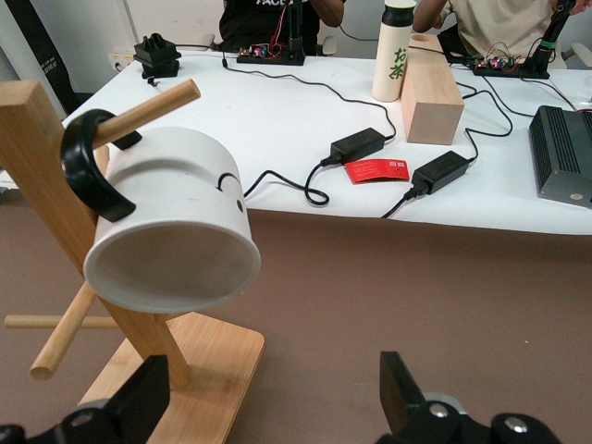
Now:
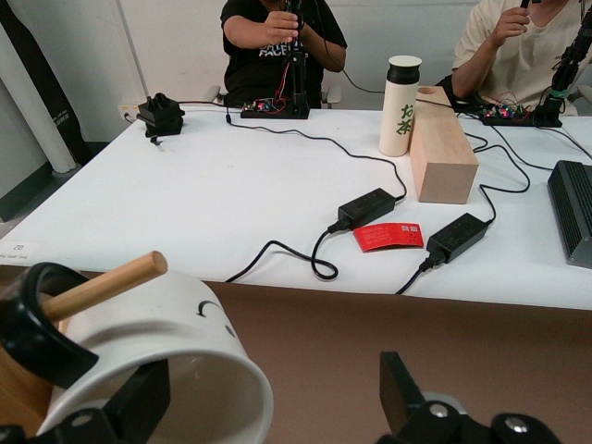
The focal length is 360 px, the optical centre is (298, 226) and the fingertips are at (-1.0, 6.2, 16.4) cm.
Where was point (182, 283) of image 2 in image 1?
[208, 149]
